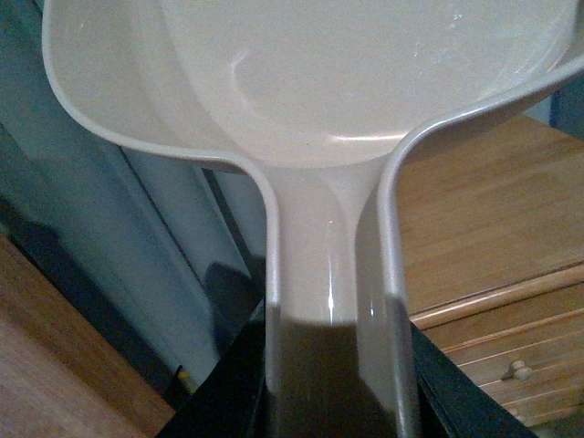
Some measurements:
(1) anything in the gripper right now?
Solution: Yes, it's holding a glossy off-white scoop that looks like a dustpan.
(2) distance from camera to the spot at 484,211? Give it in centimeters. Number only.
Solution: 52.4
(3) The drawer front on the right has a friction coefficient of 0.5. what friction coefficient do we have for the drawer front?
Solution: The drawer front's friction coefficient is 0.5.
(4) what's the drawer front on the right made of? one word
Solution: Wood
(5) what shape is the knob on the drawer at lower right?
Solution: Small and round
